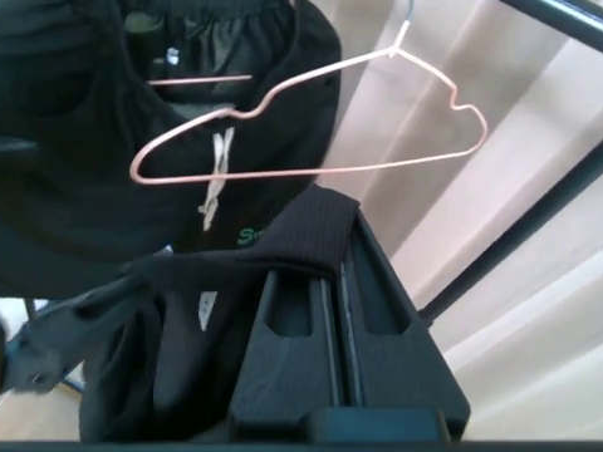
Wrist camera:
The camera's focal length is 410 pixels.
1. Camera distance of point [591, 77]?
18.7 inches, roughly.
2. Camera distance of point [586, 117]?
19.9 inches, roughly.
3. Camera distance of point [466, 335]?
35.4 inches, roughly.
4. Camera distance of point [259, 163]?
21.8 inches, roughly.
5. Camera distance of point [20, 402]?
39.1 inches, roughly.
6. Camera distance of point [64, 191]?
18.1 inches, roughly.
